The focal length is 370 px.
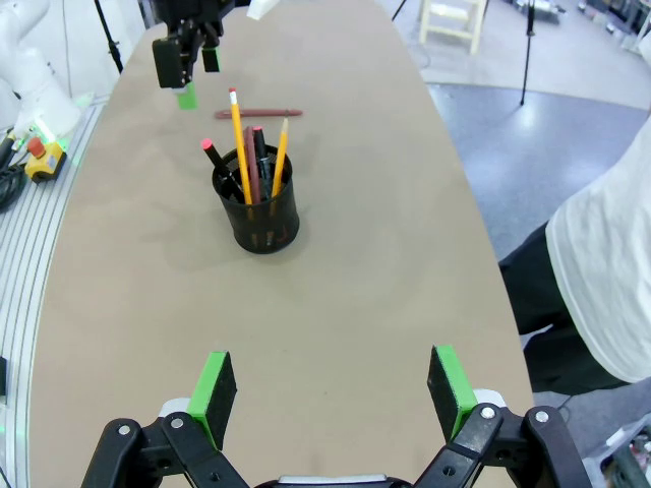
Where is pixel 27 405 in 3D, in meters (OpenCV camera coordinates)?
(-0.515, 0.263, 0.449)

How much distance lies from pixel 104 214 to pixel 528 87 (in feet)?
8.58

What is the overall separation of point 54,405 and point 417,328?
44.4 centimetres

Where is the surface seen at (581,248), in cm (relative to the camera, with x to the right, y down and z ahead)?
(38.5, -0.7, 46.4)

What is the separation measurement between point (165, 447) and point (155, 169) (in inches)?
19.67

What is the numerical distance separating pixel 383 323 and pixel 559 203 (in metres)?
1.74

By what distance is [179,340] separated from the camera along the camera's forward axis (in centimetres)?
38.1

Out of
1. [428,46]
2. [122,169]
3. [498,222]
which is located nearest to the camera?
[122,169]

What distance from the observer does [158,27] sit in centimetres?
74.5

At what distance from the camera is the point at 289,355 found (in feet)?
1.23

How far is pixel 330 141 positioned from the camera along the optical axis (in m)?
0.52

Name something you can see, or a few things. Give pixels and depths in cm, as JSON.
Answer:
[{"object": "dark pen", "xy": [221, 168], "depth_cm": 36.5}, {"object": "reddish-brown stick", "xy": [251, 164], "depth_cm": 37.7}]

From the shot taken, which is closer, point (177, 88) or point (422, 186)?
point (177, 88)

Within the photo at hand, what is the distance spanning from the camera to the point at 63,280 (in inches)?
16.39

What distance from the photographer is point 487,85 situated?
6.855 ft

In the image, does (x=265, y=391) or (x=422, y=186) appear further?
(x=422, y=186)

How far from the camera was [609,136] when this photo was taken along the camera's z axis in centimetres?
192.6

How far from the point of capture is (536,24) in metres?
2.68
